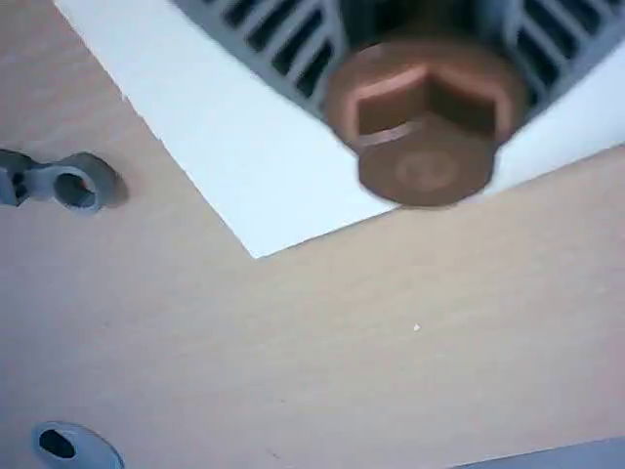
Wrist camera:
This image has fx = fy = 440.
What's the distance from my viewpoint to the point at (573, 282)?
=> approximately 16.1 cm
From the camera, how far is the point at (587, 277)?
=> approximately 16.0 cm
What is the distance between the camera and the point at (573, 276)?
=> approximately 16.0 cm
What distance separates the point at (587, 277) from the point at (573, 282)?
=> approximately 0.5 cm
